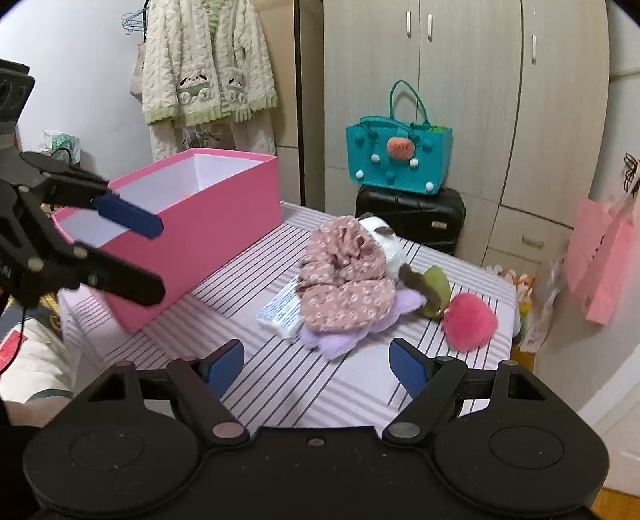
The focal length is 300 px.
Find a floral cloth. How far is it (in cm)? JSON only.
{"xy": [343, 287], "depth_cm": 24.4}
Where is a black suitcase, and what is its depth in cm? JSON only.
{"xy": [432, 221], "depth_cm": 82.5}
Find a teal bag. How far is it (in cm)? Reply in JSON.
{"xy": [416, 167], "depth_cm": 78.7}
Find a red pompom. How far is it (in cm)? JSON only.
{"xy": [470, 324], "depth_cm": 24.7}
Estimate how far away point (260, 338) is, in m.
0.276
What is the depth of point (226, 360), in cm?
12.2
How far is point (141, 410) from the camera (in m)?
0.061
